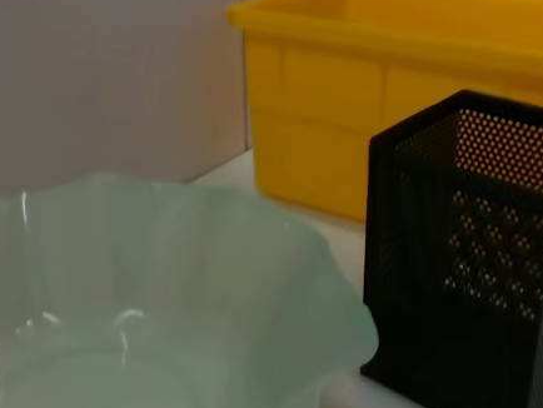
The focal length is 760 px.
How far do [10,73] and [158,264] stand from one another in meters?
0.118

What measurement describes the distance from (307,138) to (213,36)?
0.329 feet

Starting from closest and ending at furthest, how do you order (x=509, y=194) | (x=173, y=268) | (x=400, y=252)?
(x=509, y=194), (x=400, y=252), (x=173, y=268)

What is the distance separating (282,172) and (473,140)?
15.3 centimetres

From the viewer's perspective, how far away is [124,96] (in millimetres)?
432

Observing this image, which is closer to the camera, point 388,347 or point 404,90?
point 388,347

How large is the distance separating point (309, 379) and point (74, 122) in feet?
0.696

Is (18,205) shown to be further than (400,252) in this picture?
Yes

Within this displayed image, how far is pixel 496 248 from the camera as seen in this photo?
0.259m

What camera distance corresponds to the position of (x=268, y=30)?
16.03 inches

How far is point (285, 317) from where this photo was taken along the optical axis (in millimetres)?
296

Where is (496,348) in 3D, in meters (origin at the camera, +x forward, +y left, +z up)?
(0.275, -0.080, -0.051)

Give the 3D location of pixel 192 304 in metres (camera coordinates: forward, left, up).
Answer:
(0.340, 0.035, -0.044)

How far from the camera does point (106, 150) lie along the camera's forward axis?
43.3 centimetres

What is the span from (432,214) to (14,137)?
21.7 cm

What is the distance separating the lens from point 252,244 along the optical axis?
32.4cm

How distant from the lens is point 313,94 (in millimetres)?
415

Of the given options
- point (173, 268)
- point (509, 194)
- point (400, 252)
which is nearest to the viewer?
point (509, 194)

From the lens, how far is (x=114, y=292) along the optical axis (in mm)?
355

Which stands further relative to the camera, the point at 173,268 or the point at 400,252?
the point at 173,268

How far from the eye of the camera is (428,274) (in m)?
0.282

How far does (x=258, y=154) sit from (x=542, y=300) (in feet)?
0.775

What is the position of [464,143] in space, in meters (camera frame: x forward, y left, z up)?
(0.330, -0.084, 0.026)
